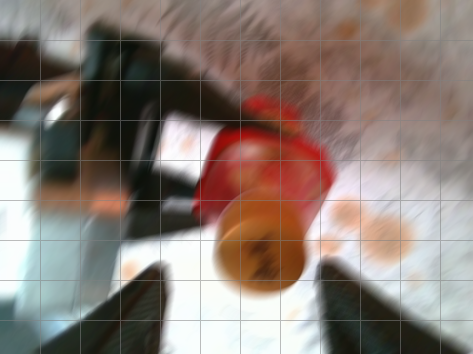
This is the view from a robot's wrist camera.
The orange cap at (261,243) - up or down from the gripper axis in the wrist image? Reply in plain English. Needs to go up.
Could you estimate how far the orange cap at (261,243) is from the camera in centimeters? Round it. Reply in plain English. Approximately 9 centimeters.
